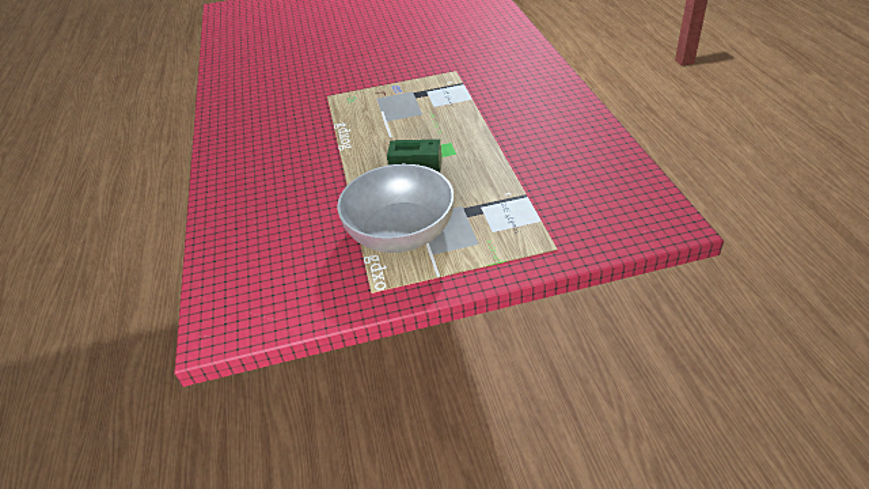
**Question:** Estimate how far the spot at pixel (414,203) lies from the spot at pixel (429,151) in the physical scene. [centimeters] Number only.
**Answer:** 8.1

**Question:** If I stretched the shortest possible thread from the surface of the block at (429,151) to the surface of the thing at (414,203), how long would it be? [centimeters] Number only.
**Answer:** 3.6

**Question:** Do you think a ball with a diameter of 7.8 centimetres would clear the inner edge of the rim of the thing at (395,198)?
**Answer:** yep

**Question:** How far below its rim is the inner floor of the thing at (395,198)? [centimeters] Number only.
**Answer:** 4.5

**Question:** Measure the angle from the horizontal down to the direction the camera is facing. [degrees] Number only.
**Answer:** 43

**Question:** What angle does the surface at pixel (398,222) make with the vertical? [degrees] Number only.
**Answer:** 90

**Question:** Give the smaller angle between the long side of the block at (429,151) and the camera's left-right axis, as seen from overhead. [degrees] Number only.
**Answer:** 5

